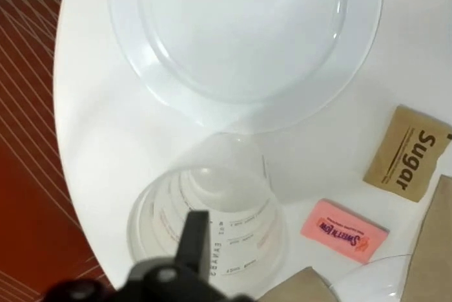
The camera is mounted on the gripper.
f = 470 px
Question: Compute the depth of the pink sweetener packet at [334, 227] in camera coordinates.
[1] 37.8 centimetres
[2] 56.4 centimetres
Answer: [1] 37.8 centimetres

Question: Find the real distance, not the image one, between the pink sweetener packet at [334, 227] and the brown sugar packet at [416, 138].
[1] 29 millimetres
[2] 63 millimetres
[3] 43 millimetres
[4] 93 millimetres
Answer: [4] 93 millimetres

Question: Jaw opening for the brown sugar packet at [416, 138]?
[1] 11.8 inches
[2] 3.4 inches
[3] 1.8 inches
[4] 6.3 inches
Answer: [3] 1.8 inches

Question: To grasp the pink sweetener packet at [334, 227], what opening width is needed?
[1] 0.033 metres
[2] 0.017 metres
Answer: [1] 0.033 metres

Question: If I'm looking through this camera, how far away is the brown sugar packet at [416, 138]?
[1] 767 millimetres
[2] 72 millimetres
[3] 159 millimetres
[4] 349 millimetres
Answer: [4] 349 millimetres

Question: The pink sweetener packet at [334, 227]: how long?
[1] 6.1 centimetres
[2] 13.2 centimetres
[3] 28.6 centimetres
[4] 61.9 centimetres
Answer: [1] 6.1 centimetres

